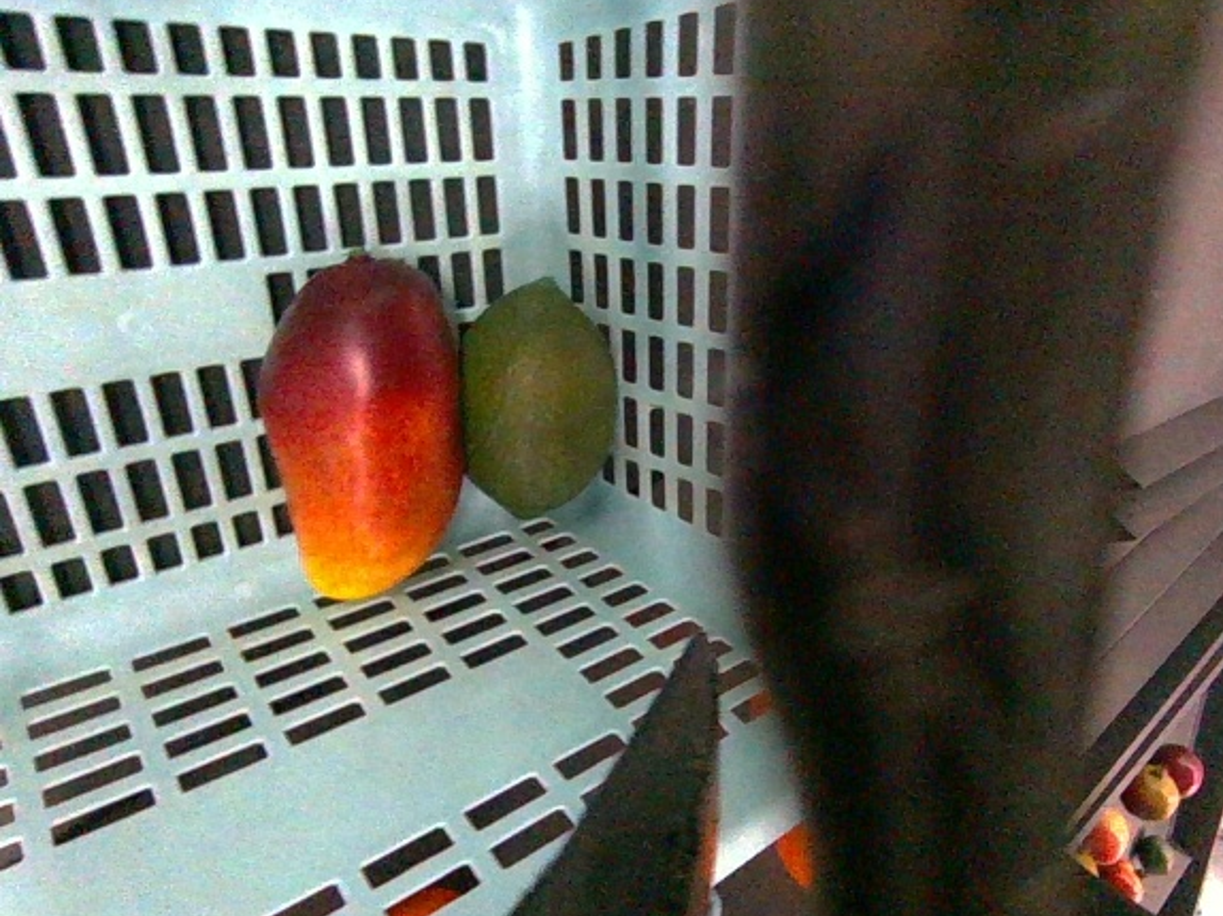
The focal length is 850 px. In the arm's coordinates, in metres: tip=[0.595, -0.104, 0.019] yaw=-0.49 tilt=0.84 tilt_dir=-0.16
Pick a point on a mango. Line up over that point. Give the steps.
Mango: at (365, 422)
Spot straight below the gripper: (135, 392)
Offset right in the picture ~ 0.049 m
Offset up in the picture ~ -0.008 m
Picture right, in the arm's axes = (cos(yaw), sin(yaw)) = (cos(-0.49), sin(-0.49)) = (0.882, -0.471)
Picture up, in the arm's axes = (-sin(yaw), cos(yaw)) = (0.471, 0.882)
Move = offset right * picture right + offset up * picture up = 0.049 * (0.882, -0.471) + (-0.008) * (0.471, 0.882) = (0.039, -0.030) m
Goal = tip + move = (0.595, -0.104) + (0.039, -0.030) = (0.634, -0.134) m
Length of the move = sqrt(0.039**2 + (-0.030)**2) = 0.049 m
Lined up before the move (within 0.02 m)? 0.049 >= 0.02, so no
